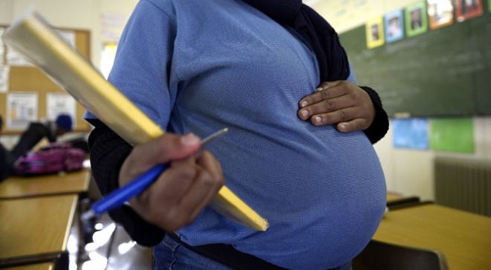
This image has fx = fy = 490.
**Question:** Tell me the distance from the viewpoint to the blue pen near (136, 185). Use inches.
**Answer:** 15.1 in or so.

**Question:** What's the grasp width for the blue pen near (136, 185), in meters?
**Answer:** Something like 0.010 m.

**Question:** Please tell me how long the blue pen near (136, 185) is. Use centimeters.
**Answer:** 13.0 cm, roughly.

